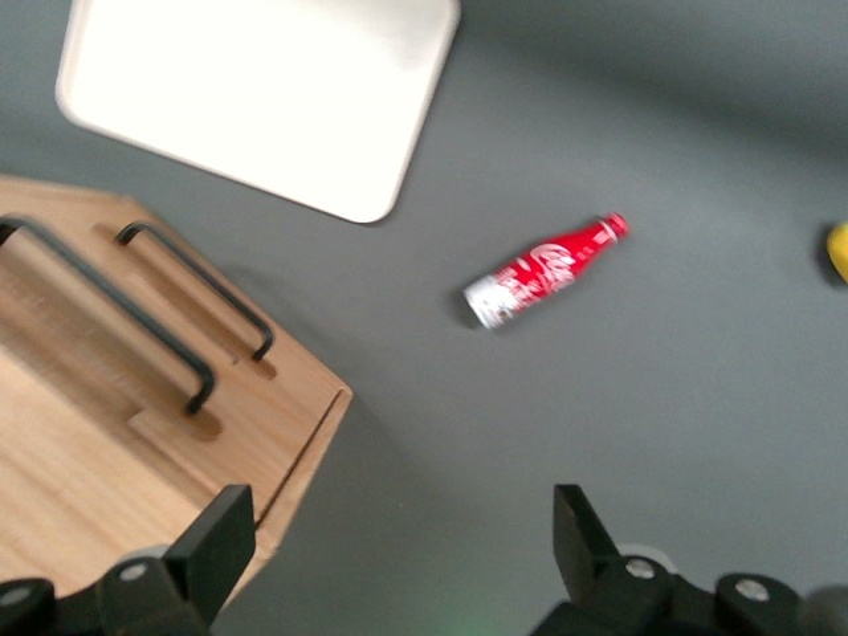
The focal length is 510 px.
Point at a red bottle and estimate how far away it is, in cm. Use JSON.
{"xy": [551, 265], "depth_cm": 54.6}
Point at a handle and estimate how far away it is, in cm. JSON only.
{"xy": [9, 224], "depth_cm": 32.1}
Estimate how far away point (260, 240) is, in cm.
58.6
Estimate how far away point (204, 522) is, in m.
0.120
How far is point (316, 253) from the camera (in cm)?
58.9
